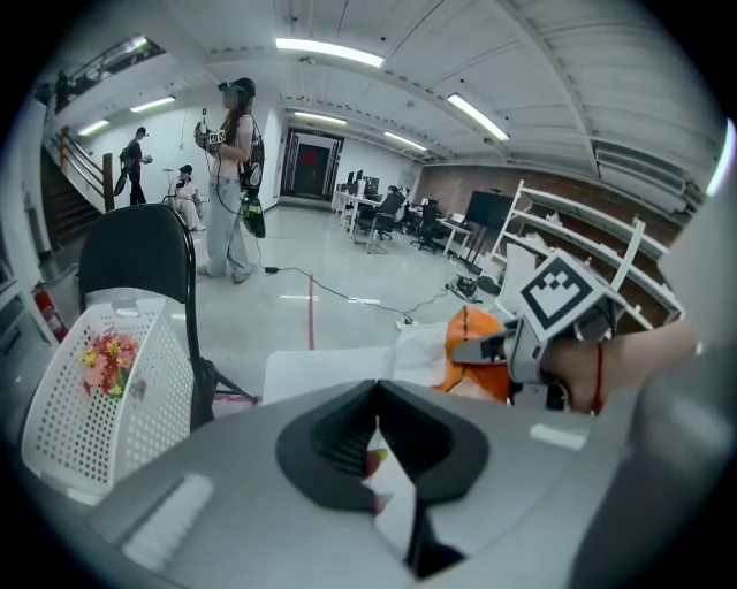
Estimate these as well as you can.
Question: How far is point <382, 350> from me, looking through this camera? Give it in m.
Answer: About 0.516 meters from the camera.

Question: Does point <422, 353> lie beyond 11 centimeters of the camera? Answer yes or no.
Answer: yes

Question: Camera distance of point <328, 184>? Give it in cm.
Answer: 500.7 centimeters.

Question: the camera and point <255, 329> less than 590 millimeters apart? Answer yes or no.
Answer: no

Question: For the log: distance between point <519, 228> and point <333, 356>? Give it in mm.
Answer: About 3946 millimeters, straight-line.

